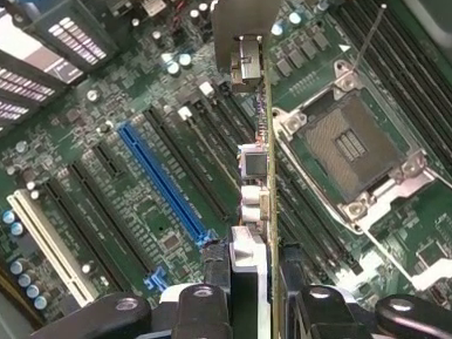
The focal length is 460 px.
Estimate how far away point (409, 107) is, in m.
0.312
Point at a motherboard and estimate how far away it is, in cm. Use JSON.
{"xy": [108, 192], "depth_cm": 30.5}
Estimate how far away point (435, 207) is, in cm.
30.8
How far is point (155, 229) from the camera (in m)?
0.303
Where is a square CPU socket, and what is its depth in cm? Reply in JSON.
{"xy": [346, 140], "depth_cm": 30.9}
